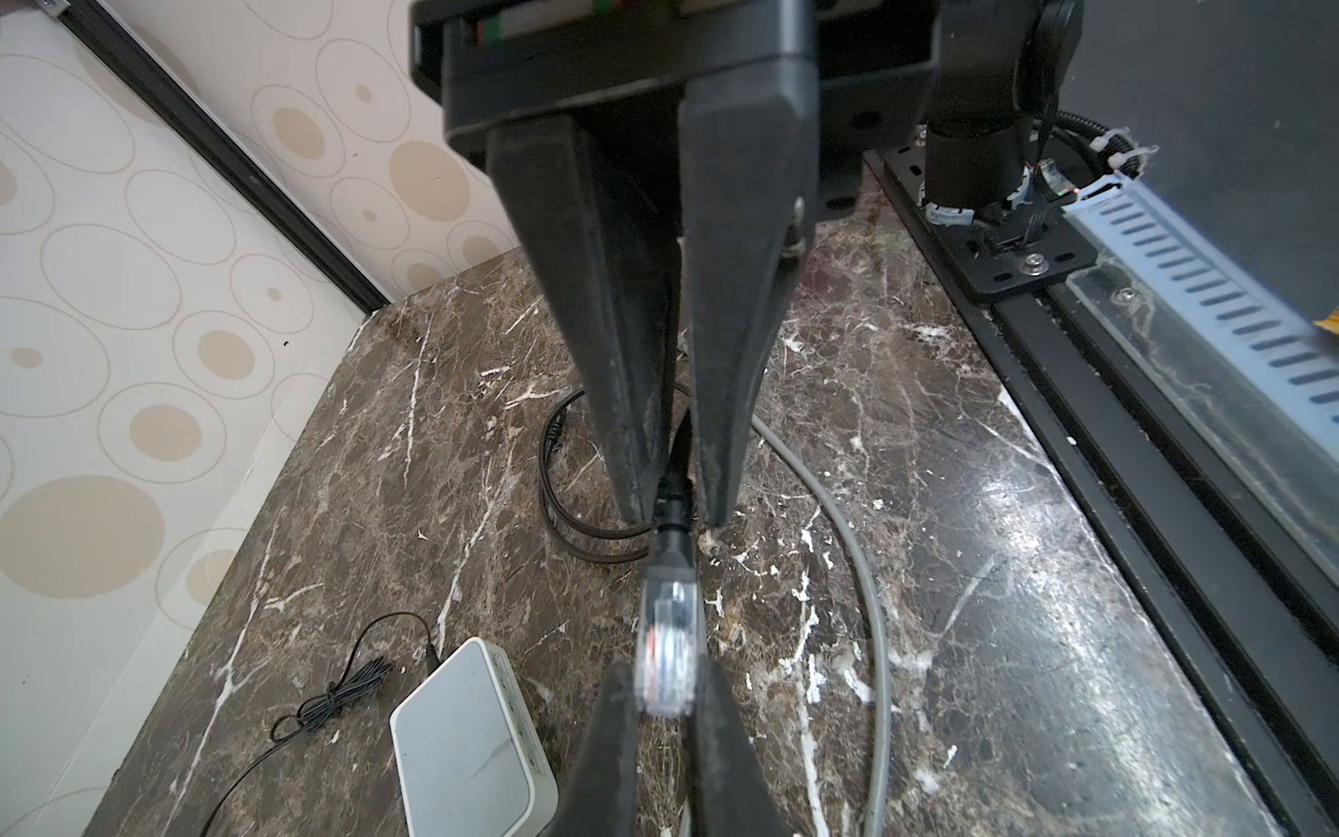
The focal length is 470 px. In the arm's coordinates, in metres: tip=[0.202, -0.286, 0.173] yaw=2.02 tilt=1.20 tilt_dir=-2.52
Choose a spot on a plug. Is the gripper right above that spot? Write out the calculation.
Plug: at (667, 637)
Going straight down, the gripper lands at: (806, 768)
Offset right in the picture ~ 0.006 m, after correcting for the viewing angle (in raw pixels, the point is left of the landing spot)
Offset up in the picture ~ 0.006 m
Picture right, in the arm's axes = (cos(yaw), sin(yaw)) = (cos(2.02), sin(2.02)) = (-0.434, 0.901)
Picture up, in the arm's axes = (-sin(yaw), cos(yaw)) = (-0.901, -0.434)
Move = offset right * picture right + offset up * picture up = 0.006 * (-0.434, 0.901) + 0.006 * (-0.901, -0.434) = (-0.008, 0.003) m
New position = tip + move = (0.202, -0.286) + (-0.008, 0.003) = (0.194, -0.283) m
Distance to move = sqrt((-0.008)**2 + 0.003**2) = 0.009 m
Lined up (within 0.02 m)? 0.009 < 0.02, so yes
